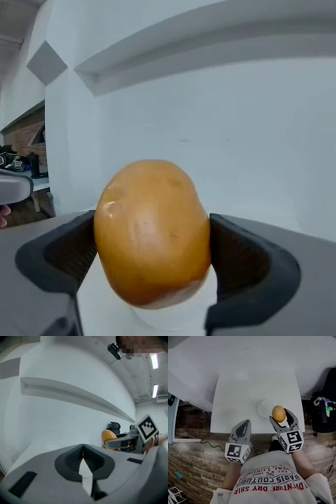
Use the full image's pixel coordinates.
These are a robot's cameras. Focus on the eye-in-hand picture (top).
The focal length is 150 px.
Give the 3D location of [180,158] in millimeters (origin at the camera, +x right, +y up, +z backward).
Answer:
(52, 38, -630)

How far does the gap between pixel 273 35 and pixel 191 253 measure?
66.1 centimetres

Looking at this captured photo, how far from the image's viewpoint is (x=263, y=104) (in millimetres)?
436

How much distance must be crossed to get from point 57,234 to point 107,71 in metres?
0.909

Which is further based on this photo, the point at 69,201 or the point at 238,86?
the point at 69,201

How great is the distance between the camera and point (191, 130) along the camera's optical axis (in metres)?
0.577

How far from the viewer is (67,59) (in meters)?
0.586

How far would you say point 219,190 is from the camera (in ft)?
1.917

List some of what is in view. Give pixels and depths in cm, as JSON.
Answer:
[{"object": "round golden food", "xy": [152, 230], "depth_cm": 8.8}]

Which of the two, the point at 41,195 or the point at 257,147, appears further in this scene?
the point at 41,195

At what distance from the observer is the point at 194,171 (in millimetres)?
615

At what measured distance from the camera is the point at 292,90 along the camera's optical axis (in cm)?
37.9

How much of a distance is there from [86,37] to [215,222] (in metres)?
0.944

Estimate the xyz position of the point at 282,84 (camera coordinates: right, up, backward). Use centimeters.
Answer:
(38.8, 25.7, -38.8)

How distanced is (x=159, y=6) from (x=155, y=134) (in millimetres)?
520

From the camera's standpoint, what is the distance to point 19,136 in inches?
72.88

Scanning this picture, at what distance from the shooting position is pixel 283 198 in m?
0.481
